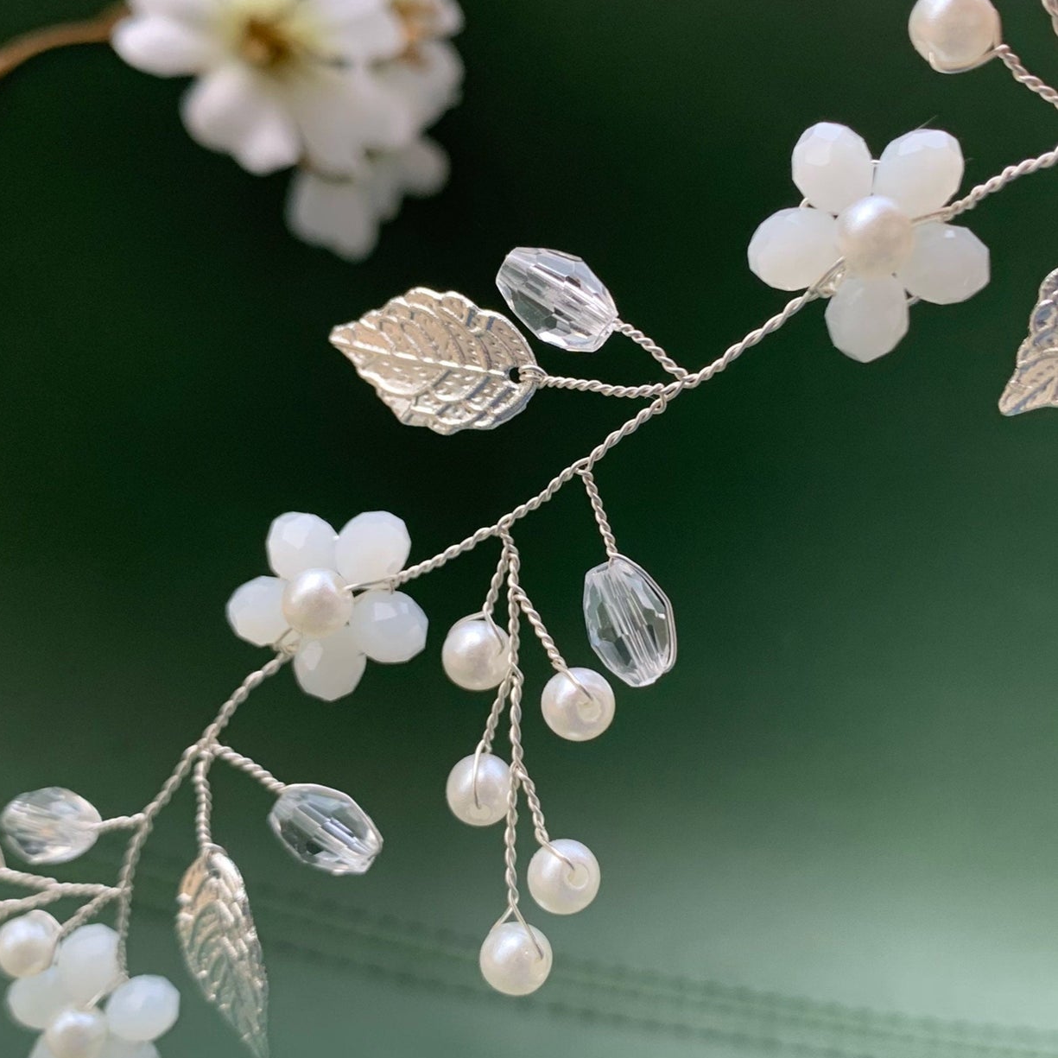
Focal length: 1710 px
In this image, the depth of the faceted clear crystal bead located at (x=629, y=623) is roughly 10.3 cm.
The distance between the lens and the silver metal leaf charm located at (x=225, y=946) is 10.9 cm.
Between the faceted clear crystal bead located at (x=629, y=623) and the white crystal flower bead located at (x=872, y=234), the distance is 2.7 cm.
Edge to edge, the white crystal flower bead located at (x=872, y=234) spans 1.3 cm.
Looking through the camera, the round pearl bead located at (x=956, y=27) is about 9.3 cm away.
